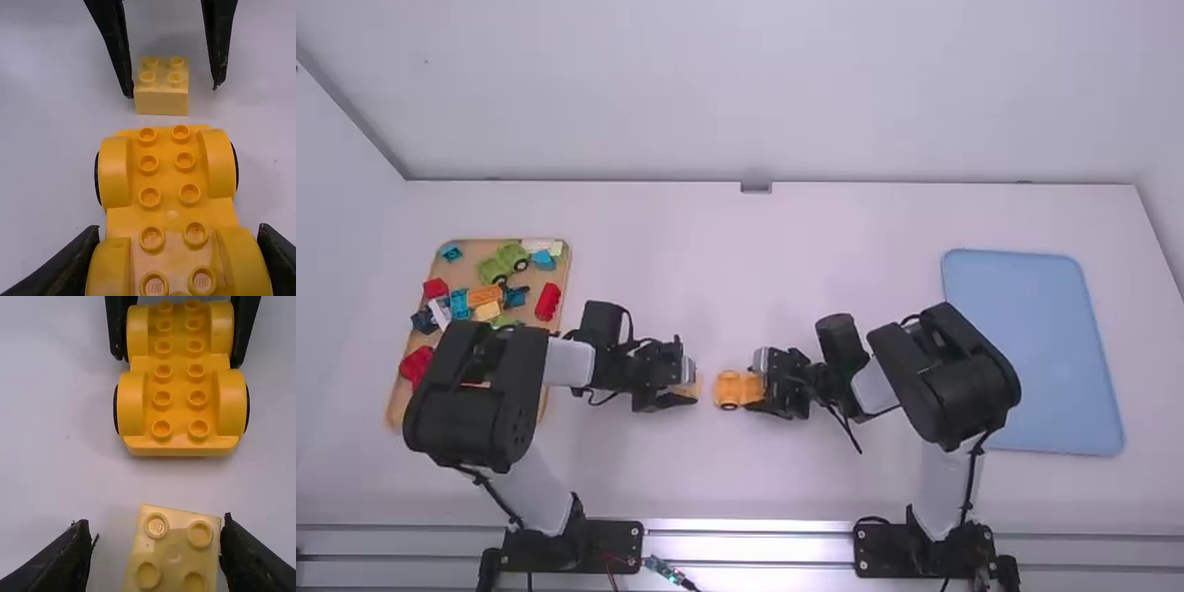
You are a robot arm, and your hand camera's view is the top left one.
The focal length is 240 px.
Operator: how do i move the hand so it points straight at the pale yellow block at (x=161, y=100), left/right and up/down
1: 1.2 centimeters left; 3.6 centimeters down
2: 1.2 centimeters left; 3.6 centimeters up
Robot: 2
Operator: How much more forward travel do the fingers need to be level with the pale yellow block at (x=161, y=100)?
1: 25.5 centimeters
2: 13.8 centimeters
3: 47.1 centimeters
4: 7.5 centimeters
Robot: 4
